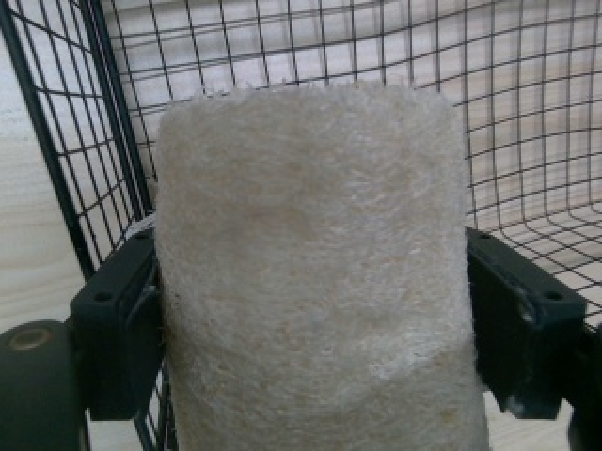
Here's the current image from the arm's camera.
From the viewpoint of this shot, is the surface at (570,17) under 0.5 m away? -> yes
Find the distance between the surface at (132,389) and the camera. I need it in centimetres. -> 6.7 cm
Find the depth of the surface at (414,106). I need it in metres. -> 0.067 m
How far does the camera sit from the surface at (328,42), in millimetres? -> 169 mm
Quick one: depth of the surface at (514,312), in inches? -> 2.9 in
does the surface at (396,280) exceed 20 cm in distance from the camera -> no
